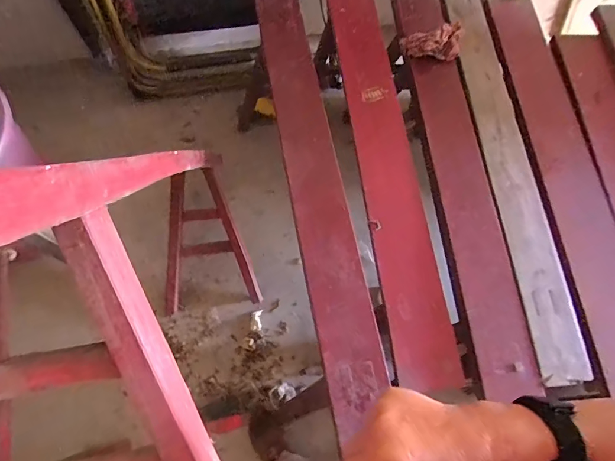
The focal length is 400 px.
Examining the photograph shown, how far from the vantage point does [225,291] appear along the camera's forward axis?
4.214 ft

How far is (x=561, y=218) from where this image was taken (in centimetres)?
101.0

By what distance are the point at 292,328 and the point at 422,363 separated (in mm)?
525

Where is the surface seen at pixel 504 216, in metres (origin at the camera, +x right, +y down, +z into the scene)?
(0.460, -0.034, 0.927)

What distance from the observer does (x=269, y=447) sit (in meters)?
1.108

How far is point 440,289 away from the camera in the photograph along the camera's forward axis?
2.779ft

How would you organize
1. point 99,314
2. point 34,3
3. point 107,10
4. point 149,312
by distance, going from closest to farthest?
1. point 99,314
2. point 149,312
3. point 107,10
4. point 34,3

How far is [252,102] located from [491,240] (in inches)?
39.14

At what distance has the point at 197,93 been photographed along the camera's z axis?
4.950ft

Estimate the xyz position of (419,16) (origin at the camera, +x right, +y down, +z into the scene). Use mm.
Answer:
(318, -607, 1126)

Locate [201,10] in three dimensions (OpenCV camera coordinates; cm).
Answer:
(-34.3, -71.2, 128.2)

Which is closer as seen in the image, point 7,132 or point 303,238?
point 303,238

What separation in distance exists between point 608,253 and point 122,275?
1.014 m

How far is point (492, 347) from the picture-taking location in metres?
0.784

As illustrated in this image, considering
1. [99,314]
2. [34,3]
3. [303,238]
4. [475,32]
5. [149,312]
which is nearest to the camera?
[99,314]

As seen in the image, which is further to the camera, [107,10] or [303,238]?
[107,10]

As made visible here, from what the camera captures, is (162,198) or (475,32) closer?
(475,32)

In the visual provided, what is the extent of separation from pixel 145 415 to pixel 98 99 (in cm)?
153.3

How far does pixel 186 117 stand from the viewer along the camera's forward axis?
5.052ft

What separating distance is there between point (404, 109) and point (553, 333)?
66.2cm

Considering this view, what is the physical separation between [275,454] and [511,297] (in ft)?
2.479

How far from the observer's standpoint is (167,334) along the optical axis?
1240mm

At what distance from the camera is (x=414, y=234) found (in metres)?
0.878
